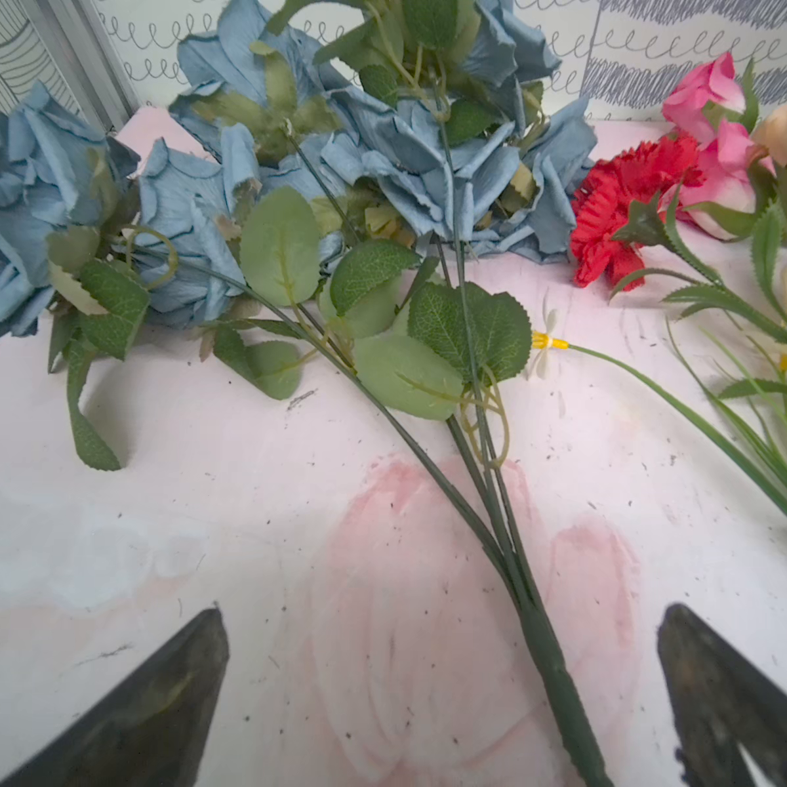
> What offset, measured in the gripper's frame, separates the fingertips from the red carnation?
Head 8.9 centimeters to the right, 7.6 centimeters up and 15.6 centimeters forward.
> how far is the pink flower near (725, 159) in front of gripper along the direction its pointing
Roughly 19.5 centimeters ahead of the tips.
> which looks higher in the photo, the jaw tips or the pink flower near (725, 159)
In the photo, the pink flower near (725, 159) appears higher than the jaw tips.
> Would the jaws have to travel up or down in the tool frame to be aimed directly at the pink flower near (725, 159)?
In gripper coordinates, pointing straight at the pink flower near (725, 159) requires the gripper to move up.
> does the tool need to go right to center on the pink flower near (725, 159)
Yes
